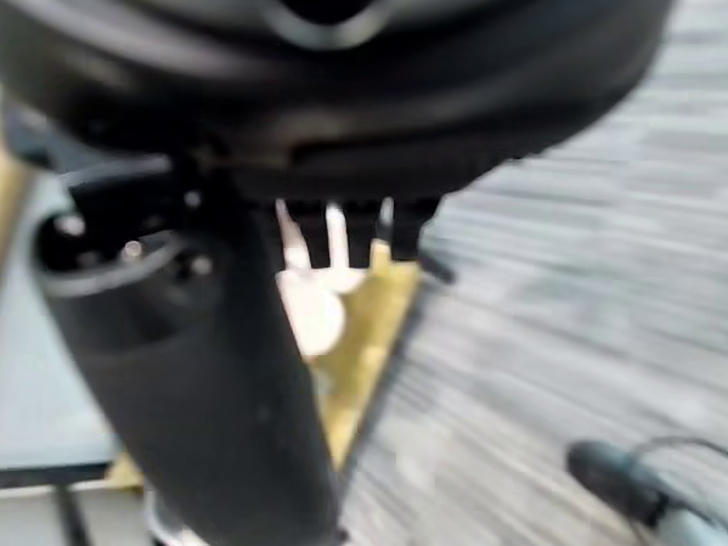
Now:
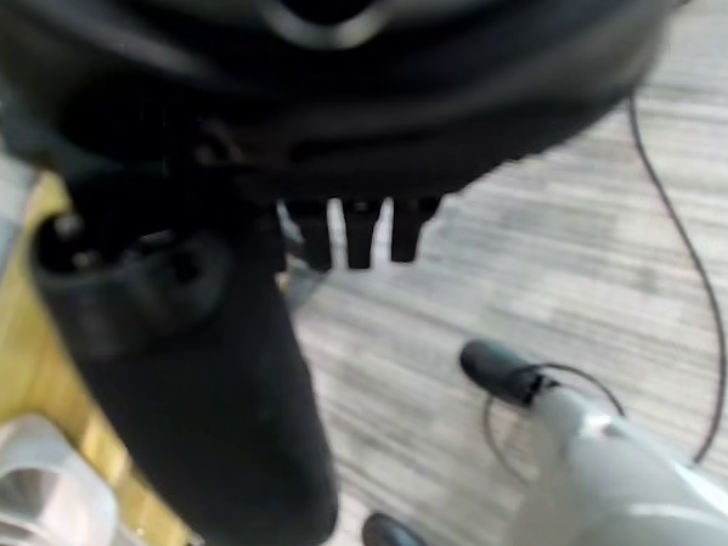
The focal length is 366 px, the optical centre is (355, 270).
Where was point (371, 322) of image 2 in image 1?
[500, 337]
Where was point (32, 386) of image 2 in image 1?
hidden
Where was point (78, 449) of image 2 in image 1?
hidden
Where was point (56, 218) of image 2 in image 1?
on the gripper
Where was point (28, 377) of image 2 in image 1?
hidden
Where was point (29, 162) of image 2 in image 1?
on the gripper
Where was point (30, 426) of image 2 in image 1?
hidden
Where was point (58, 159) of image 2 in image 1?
on the gripper
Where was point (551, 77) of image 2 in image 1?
on the gripper
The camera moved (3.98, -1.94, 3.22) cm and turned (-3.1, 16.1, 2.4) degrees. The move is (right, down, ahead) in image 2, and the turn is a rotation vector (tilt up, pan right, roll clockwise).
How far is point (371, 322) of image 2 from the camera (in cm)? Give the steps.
Match in image 1: (500, 337)
Lens distortion: small
Without the rotation = (500, 337) rotated by (3.1, -16.1, -2.4) degrees = (392, 309)
Shift in x = 392 - 371 = 21 px
Pixels from centre = 392 - 355 = 37 px
Depth = (focal length * move right - pixels from centre * move ahead) / shift = (366 * 3.98 - 37 * 3.22) / 21 = (1456.68 - 119.14) / 21 = 1337.54 / 21 = 63.7 cm
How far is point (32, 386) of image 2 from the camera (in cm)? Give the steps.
Match in image 1: hidden, so can't triangulate
Depth ~ 51.4 cm
